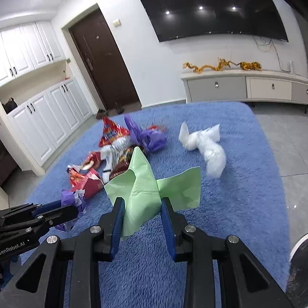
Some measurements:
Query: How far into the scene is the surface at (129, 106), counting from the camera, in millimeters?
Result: 2364 mm
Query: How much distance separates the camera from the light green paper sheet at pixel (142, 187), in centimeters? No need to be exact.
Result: 12 cm
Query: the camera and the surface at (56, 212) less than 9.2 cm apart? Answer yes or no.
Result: No
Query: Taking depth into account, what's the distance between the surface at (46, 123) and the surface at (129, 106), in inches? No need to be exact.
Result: 54 in
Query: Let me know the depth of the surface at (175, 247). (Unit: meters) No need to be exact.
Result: 0.07 m
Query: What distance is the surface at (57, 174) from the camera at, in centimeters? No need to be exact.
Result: 36 cm
